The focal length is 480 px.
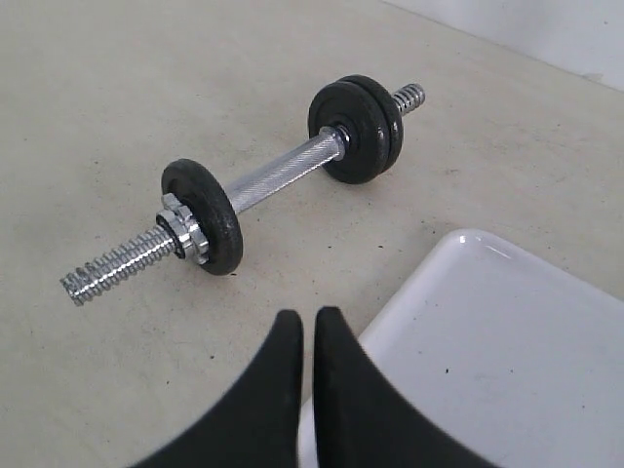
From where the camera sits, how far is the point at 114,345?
1.142 feet

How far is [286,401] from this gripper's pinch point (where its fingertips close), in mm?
44

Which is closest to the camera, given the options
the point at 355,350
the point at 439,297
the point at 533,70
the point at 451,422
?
the point at 355,350

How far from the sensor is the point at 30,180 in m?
0.464

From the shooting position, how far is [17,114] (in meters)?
0.536

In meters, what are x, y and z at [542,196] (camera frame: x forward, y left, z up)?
(0.443, -0.212, 0.015)

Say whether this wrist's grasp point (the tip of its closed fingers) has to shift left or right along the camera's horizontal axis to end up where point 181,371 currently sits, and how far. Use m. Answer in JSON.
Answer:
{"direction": "left", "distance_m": 0.088}

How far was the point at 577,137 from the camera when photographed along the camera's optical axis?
0.499m

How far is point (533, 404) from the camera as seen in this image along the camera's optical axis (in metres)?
0.315

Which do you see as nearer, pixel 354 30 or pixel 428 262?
pixel 428 262

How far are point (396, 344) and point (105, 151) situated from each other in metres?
0.346

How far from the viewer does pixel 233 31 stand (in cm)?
66.4

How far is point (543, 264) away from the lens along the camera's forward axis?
38.3 centimetres

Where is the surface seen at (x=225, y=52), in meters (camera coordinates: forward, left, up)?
(0.628, 0.110, 0.210)

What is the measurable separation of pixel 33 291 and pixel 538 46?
0.600 m

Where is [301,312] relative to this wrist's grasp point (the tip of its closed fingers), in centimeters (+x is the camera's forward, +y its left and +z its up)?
(24.4, 0.6, -4.3)

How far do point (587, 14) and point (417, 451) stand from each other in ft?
1.992

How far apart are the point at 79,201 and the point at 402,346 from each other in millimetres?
314

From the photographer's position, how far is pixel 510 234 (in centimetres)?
41.2

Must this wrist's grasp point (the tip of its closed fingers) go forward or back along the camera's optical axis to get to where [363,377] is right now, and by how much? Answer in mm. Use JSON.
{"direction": "back", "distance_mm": 36}

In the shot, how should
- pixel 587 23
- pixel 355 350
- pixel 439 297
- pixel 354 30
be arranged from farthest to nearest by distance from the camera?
pixel 354 30 → pixel 587 23 → pixel 439 297 → pixel 355 350

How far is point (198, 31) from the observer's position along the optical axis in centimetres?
66.5

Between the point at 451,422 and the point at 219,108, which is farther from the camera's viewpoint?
the point at 219,108

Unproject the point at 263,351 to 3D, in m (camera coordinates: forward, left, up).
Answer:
(0.094, 0.009, -0.027)

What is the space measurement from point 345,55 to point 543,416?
1.528 feet

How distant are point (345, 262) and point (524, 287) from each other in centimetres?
13.9

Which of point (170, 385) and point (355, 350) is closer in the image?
point (355, 350)
